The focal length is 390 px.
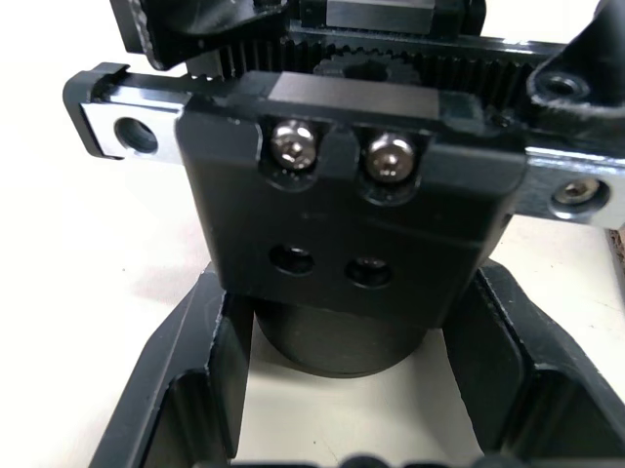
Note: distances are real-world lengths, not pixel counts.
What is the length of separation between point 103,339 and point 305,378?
5.0 centimetres

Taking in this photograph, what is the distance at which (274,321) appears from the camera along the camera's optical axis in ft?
0.254

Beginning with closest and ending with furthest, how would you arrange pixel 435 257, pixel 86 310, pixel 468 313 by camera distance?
pixel 435 257, pixel 468 313, pixel 86 310

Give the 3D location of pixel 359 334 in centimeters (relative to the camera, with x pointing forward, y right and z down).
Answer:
(7.2, 0.9, 1.9)

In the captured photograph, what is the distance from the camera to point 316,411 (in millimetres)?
82

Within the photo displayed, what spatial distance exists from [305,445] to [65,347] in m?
0.061

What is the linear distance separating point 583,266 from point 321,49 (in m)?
0.095

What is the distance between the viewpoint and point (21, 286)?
0.102 m

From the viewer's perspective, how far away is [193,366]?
0.058 metres

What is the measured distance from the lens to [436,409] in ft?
0.271

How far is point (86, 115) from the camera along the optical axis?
60mm

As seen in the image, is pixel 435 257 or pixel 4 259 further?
pixel 4 259

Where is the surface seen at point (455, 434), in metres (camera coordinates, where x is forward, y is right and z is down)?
(0.080, 0.030, 0.042)

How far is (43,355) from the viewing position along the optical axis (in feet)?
0.294

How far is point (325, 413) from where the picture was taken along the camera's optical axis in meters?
0.081

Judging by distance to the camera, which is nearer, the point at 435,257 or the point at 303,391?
the point at 435,257

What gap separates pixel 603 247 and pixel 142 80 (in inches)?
4.99

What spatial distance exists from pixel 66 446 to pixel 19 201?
86 mm

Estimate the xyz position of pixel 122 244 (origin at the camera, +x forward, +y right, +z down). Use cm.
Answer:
(11.2, -5.6, 0.3)

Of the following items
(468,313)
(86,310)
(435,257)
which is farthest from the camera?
(86,310)

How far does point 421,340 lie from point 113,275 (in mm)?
82

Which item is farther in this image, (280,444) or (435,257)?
(280,444)

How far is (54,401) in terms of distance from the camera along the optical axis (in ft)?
0.270
